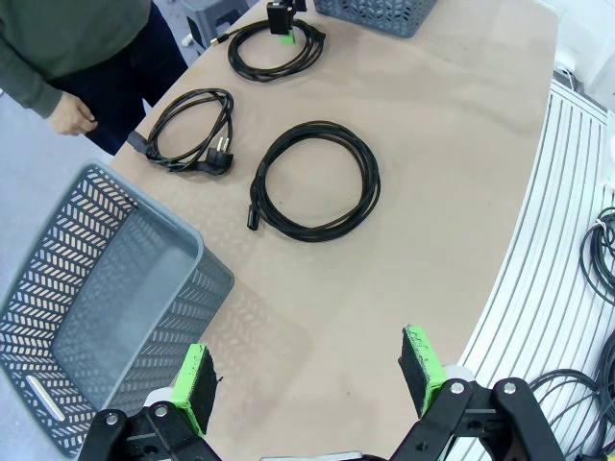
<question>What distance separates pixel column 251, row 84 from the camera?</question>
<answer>Approximately 513 mm.</answer>
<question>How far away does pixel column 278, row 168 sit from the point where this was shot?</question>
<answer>Approximately 462 mm.</answer>
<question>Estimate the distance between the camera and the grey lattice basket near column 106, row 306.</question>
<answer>Approximately 425 mm.</answer>
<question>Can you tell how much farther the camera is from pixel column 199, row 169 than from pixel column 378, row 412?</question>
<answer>Approximately 94 mm.</answer>
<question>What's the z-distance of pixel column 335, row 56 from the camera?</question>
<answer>Approximately 518 mm.</answer>
